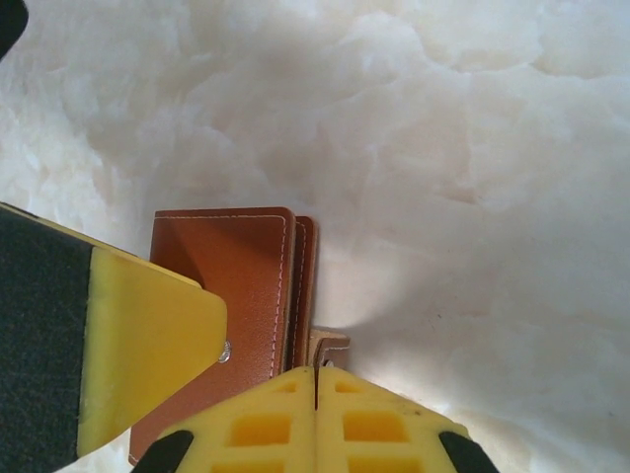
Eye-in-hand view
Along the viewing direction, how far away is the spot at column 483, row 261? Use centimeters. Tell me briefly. The range from the camera to the spot at column 483, row 261 is 11.7 centimeters.
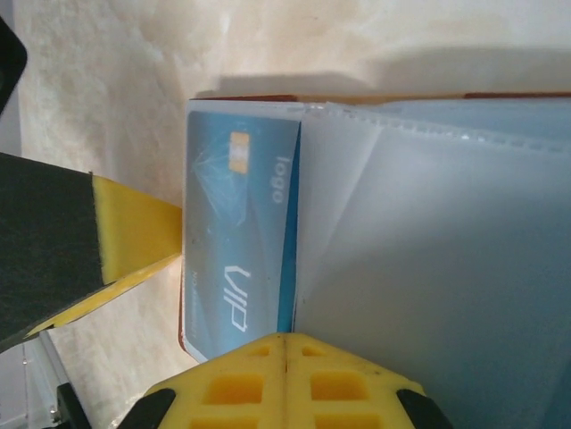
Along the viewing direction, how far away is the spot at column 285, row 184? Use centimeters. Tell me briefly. The range from the camera to the spot at column 285, row 184 is 8.9 centimeters.
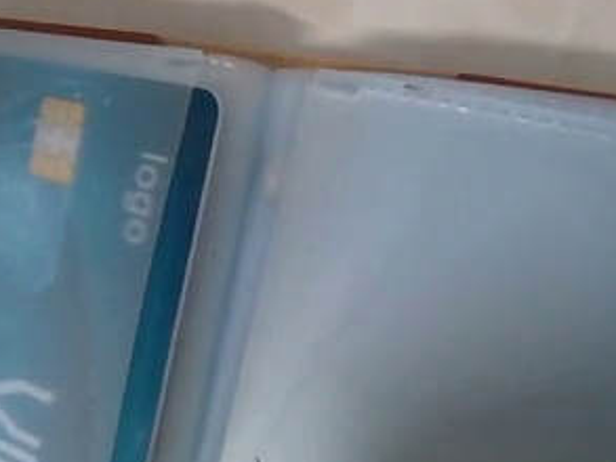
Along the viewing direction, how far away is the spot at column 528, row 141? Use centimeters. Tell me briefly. The range from the camera to the spot at column 528, row 141 is 8.7 centimeters.
